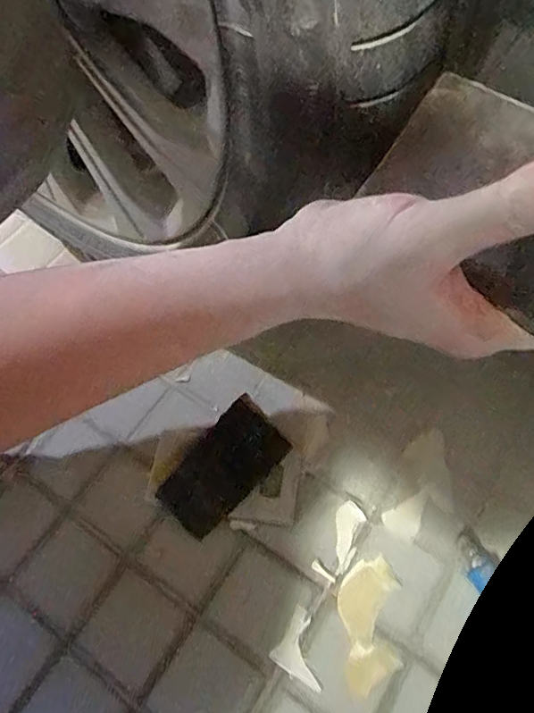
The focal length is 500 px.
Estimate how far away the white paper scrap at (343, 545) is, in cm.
42.9
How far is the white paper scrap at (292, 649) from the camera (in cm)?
39.1
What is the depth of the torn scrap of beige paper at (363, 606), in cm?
40.6
